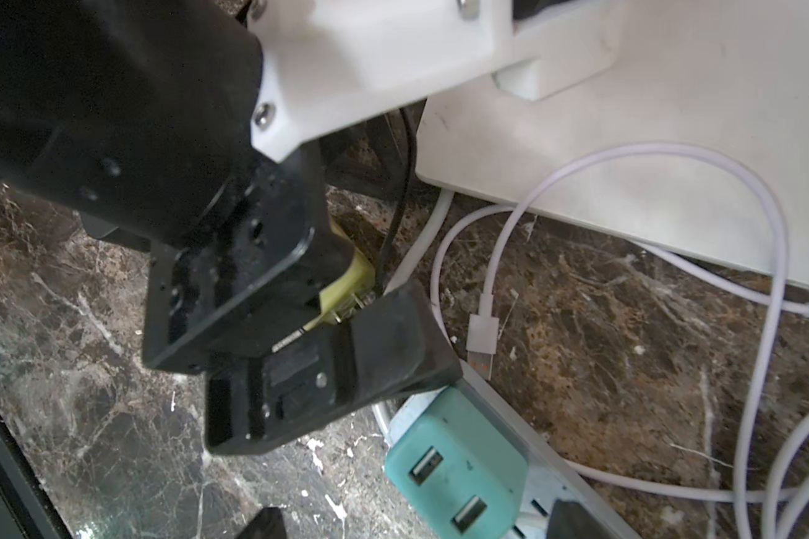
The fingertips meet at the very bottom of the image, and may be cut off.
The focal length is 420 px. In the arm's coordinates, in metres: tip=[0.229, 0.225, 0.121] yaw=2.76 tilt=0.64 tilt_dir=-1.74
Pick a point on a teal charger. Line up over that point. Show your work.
Teal charger: pixel (456, 468)
Spot straight below the gripper: (438, 484)
Offset right in the image ~ 0.006 m
Offset up in the image ~ 0.004 m
Image right, in the arm's axes = (cos(yaw), sin(yaw)) = (cos(2.76), sin(2.76)) = (-0.928, 0.372)
Image up, in the arm's axes = (-sin(yaw), cos(yaw)) = (-0.372, -0.928)
Move = offset right * image right + offset up * image up = 0.006 * (-0.928, 0.372) + 0.004 * (-0.372, -0.928) = (-0.007, -0.001) m
Goal = tip + move = (0.229, 0.225) + (-0.007, -0.001) = (0.222, 0.224) m
Distance to move = sqrt((-0.007)**2 + (-0.001)**2) = 0.007 m
Lined up already (within 0.02 m)? 0.007 < 0.02, so yes
